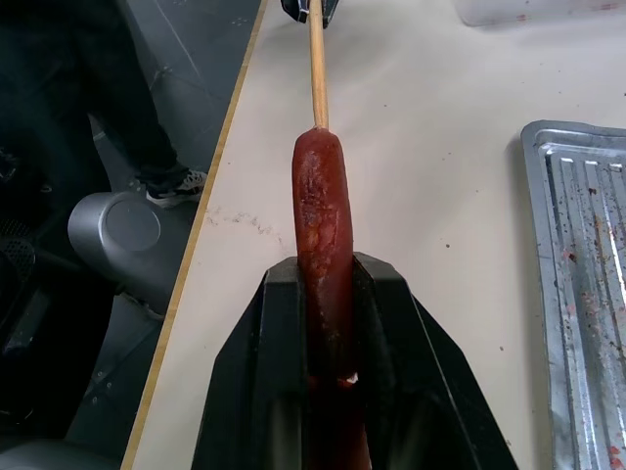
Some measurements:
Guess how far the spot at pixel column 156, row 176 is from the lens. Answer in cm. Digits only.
103.6
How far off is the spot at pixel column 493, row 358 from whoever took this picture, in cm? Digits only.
16.9
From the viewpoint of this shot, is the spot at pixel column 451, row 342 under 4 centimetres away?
No
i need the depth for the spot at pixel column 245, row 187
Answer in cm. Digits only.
23.6
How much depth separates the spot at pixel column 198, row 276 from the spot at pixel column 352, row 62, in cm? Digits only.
8.6
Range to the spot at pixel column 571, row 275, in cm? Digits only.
17.7
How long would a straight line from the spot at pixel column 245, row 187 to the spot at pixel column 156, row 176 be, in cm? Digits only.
88.9
